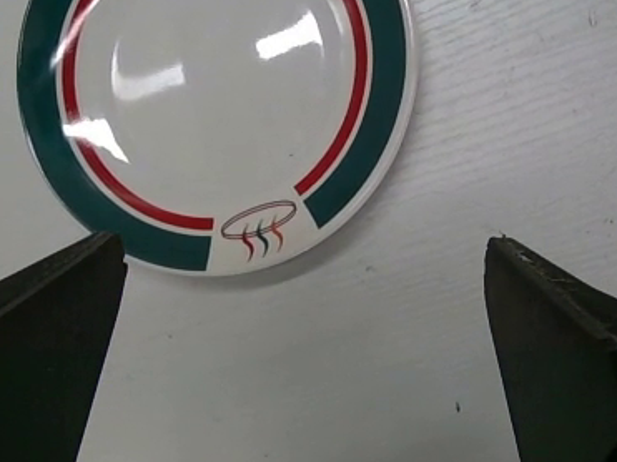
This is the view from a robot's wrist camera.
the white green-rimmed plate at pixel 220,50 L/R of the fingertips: left
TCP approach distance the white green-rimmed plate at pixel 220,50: 0.148m
